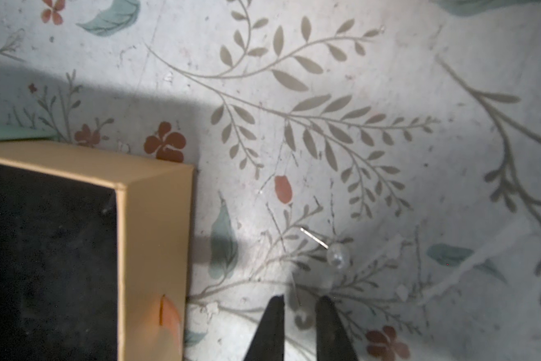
1. To shove the drawer at <32, 255> toward the middle of the image, which side of it do you press on, left or right?
a) right b) left
b)
2. In normalised coordinates running from -1 at the right edge to +1 at the left edge, is the drawer at <32, 255>'s horizontal coordinate positive or negative?
a) positive b) negative
a)
